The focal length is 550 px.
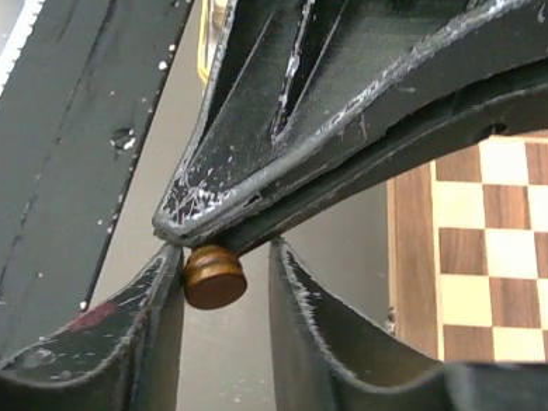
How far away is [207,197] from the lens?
13.1 centimetres

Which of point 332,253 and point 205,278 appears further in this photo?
point 332,253

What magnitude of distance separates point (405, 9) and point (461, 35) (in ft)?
0.08

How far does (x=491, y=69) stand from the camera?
0.11 meters

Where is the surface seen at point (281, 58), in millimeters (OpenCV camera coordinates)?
(2, -37, 137)

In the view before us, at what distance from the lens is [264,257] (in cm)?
37.6

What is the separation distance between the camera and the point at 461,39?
107 millimetres

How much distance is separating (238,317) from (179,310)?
247 mm

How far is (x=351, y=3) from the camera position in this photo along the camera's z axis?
0.14 meters

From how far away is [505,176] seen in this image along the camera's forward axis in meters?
0.37

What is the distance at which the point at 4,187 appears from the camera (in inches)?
14.96

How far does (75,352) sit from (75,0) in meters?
0.41

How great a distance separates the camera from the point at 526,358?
338 mm

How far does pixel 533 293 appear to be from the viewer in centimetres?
34.9

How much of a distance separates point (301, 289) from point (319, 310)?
0.01m

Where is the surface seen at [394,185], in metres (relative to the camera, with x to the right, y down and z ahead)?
(0.080, -0.013, 0.375)

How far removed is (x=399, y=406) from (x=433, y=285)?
0.32 metres

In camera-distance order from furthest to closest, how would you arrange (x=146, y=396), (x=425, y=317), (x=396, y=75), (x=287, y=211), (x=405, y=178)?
(x=405, y=178), (x=425, y=317), (x=287, y=211), (x=396, y=75), (x=146, y=396)

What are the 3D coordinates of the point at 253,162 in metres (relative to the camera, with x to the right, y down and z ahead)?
(-0.005, -0.010, 0.128)

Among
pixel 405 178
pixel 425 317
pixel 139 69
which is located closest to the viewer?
pixel 425 317

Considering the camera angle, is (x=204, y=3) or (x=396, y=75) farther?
(x=204, y=3)

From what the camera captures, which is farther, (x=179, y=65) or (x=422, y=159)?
(x=179, y=65)

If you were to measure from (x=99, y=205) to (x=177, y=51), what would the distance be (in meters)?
0.13
